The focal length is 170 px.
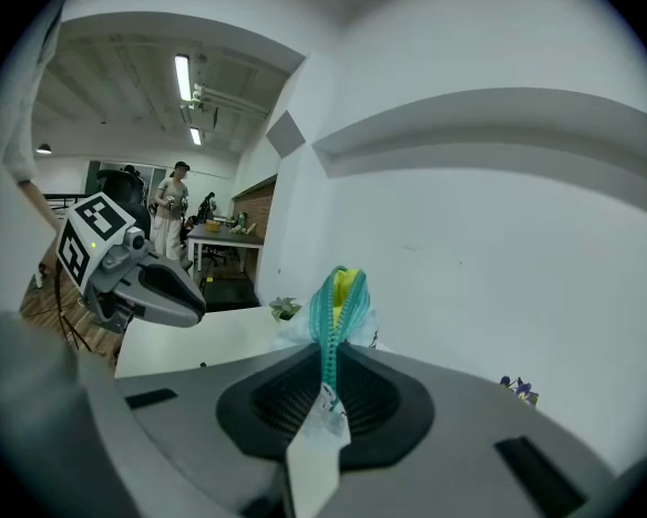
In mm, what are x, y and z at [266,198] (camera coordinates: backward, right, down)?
(-2060, -741, -782)

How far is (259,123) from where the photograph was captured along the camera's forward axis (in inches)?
113.16

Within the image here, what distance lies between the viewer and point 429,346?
0.431m

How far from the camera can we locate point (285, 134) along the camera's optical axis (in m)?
0.872

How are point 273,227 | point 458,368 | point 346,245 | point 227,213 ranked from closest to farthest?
1. point 458,368
2. point 346,245
3. point 273,227
4. point 227,213

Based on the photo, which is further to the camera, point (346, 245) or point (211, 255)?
point (211, 255)

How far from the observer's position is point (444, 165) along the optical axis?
42.6 centimetres

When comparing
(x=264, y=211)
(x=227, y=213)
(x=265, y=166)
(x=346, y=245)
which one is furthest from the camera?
(x=227, y=213)

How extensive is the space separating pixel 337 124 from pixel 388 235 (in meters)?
0.548

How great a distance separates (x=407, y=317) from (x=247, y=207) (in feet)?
11.004

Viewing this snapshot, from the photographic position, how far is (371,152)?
2.214ft

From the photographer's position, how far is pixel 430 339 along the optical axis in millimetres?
434

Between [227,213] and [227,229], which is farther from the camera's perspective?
[227,213]

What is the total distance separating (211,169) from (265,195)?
14.445 feet

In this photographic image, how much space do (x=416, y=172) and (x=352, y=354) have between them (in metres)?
0.637

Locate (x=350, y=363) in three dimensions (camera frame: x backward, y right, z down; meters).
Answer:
(-0.087, 0.015, 0.061)

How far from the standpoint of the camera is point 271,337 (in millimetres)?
388

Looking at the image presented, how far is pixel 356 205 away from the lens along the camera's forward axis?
2.432 ft

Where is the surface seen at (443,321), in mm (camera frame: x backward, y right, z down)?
(-412, 352, 184)

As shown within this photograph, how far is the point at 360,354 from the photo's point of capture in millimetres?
87

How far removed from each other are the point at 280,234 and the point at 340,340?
0.904 meters

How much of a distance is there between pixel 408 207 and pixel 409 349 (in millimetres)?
486

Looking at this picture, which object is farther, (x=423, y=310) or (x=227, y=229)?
(x=227, y=229)
